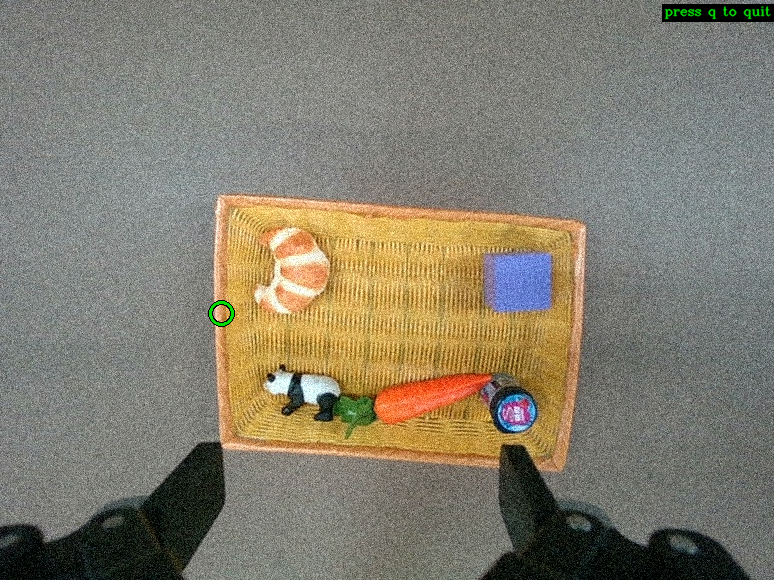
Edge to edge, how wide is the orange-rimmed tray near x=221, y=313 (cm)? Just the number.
27.8
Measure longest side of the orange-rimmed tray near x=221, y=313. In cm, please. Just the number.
39.9
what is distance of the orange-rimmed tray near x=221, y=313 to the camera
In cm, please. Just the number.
51.0
